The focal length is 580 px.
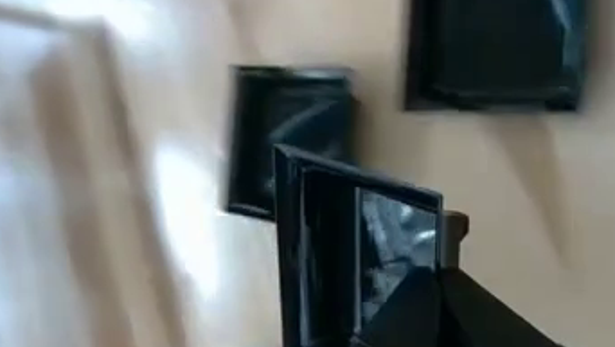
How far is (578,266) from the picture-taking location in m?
0.175

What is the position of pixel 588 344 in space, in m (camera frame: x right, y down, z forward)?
(0.089, 0.054, 0.172)

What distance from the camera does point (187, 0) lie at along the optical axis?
0.302 meters

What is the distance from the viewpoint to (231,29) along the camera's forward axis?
0.281m

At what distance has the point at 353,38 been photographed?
235 millimetres

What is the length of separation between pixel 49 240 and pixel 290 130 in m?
0.219

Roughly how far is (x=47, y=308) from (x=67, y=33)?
171 millimetres

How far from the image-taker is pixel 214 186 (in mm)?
288

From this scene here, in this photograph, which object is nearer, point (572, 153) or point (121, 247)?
point (572, 153)

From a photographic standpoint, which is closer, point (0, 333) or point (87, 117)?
point (87, 117)

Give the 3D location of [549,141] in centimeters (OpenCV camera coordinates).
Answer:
(7.9, -1.1, 18.2)

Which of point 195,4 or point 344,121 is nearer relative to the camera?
point 344,121

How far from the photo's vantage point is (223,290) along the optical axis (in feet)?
0.929

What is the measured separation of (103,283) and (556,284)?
261 mm

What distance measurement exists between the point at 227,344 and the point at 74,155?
0.529ft

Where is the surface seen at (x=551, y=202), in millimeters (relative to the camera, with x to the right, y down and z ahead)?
(80, 9, 182)

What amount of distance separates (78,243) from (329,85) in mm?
216

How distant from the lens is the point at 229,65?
28.2 cm

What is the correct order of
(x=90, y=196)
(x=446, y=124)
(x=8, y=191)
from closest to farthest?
(x=446, y=124) < (x=90, y=196) < (x=8, y=191)

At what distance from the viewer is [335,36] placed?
0.791ft

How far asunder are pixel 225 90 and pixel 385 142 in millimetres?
94

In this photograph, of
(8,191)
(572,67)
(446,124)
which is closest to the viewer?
(572,67)

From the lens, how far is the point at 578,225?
176 mm
